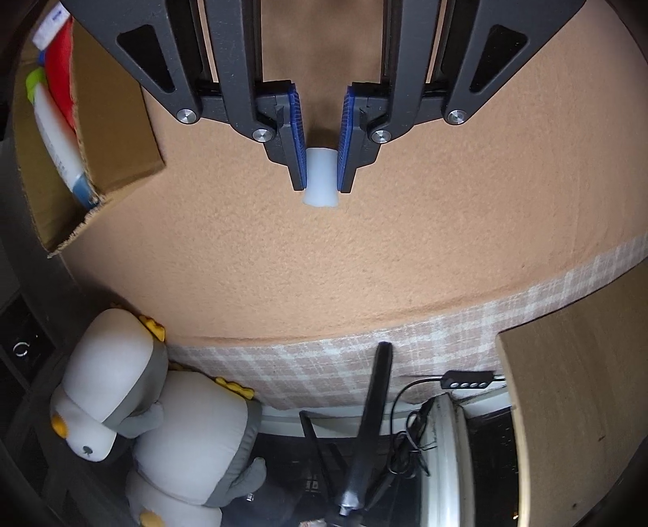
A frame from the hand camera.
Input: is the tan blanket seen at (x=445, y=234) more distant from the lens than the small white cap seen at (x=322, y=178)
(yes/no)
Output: yes
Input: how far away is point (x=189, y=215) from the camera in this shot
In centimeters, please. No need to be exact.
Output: 16 centimeters
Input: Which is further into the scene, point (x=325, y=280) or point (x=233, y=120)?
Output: point (x=325, y=280)
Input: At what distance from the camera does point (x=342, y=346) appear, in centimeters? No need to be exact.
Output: 21 centimeters
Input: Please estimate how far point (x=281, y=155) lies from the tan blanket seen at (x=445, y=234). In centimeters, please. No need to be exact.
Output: 11 centimeters
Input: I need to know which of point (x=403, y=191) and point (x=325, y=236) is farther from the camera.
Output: point (x=325, y=236)
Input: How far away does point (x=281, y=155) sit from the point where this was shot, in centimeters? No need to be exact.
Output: 9 centimeters
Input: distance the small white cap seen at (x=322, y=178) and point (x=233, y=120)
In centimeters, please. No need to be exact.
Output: 6 centimeters
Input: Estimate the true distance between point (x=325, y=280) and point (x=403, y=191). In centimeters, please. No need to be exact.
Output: 8 centimeters
